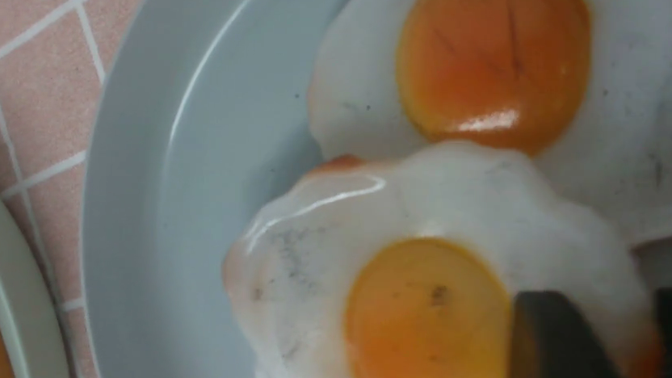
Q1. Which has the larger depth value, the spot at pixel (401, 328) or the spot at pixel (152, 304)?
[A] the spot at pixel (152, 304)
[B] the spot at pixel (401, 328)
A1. A

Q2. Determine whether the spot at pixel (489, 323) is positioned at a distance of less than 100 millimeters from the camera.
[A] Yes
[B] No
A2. B

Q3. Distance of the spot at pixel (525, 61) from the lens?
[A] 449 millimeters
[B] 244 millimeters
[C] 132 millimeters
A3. C

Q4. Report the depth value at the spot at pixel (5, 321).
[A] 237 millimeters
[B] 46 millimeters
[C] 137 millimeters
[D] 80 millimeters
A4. A

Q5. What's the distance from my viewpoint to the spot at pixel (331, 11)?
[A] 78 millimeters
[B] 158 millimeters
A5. B

